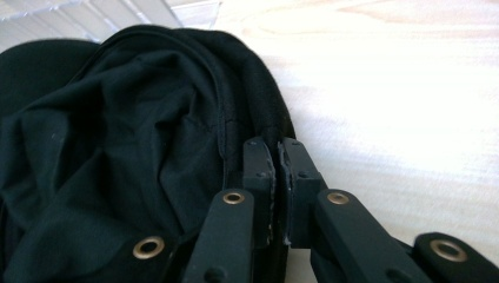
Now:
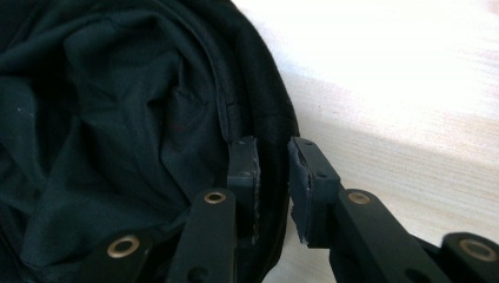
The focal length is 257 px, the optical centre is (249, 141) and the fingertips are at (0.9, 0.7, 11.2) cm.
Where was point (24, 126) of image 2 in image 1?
[52, 151]
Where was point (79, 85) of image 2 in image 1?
[110, 124]
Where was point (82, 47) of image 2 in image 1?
[115, 84]
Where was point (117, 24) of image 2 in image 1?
[144, 62]
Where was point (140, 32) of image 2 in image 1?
[163, 70]
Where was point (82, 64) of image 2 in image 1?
[113, 99]
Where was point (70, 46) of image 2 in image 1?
[106, 83]
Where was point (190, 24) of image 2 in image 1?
[202, 55]
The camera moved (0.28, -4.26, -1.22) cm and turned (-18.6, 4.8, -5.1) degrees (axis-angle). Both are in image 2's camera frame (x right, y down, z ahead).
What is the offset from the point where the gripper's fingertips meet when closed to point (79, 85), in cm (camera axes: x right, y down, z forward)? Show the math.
In image 1: (110, 124)
Lens distortion: small
Without the rotation = (110, 124) rotated by (18.6, -4.8, 5.1) degrees = (73, 16)
Disparity in y = 16 - 85 = -69 px
Pixels from centre = 16 - 141 = -125 px
Depth = (focal length * move down - pixels from centre * move ahead) / disparity = (257 * (-4.26) - (-125) * (-1.22)) / (-69) = (-1094.82 - 152.5) / (-69) = -1247.32 / (-69) = 18.1 cm
Right of the camera = (x - centre x) * depth / focal length = (79 - 249) * 18.1 / 257 = -12.0 cm
Down from the camera = (y - centre y) * depth / focal length = (85 - 141) * 18.1 / 257 = -3.9 cm
Offset = (right, down, depth) - fingertips = (-12.0, -3.9, 18.1) - (0.9, 0.7, 11.2) = (-12.9, -4.6, 6.9) cm
Between the fingers? no
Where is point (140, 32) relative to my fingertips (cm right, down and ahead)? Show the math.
In image 1: (163, 70)
Lens distortion: small
Without the rotation = (163, 70) rotated by (18.6, -4.8, 5.1) degrees = (133, -48)
Disparity in y = -48 - 32 = -80 px
Pixels from centre = -48 - 141 = -189 px
Depth = (focal length * move down - pixels from centre * move ahead) / disparity = (257 * (-4.26) - (-189) * (-1.22)) / (-80) = (-1094.82 - 230.58) / (-80) = -1325.4 / (-80) = 16.6 cm
Right of the camera = (x - centre x) * depth / focal length = (140 - 249) * 16.6 / 257 = -7.0 cm
Down from the camera = (y - centre y) * depth / focal length = (32 - 141) * 16.6 / 257 = -7.0 cm
Offset = (right, down, depth) - fingertips = (-7.0, -7.0, 16.6) - (0.9, 0.7, 11.2) = (-7.9, -7.7, 5.4) cm
Between the fingers? no
